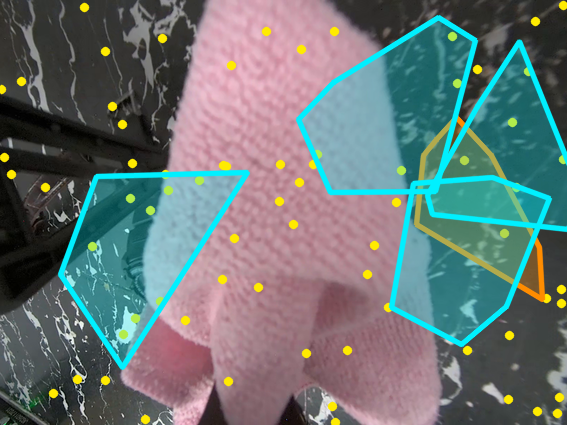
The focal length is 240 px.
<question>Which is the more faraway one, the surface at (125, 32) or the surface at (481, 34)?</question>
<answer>The surface at (125, 32)</answer>
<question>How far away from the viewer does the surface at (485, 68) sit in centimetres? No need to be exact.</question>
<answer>10 centimeters</answer>
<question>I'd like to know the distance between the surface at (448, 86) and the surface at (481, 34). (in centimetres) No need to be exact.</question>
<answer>2 centimeters</answer>
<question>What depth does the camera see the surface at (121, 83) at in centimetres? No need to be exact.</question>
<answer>14 centimeters</answer>
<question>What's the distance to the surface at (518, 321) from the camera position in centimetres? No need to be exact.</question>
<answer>12 centimeters</answer>
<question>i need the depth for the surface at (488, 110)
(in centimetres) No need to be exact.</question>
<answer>10 centimeters</answer>
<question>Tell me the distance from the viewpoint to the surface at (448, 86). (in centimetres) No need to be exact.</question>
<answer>11 centimeters</answer>
